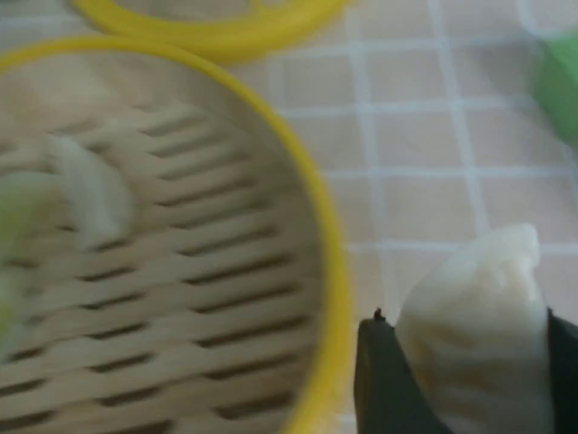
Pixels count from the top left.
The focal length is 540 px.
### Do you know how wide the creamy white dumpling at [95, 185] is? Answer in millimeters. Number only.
29

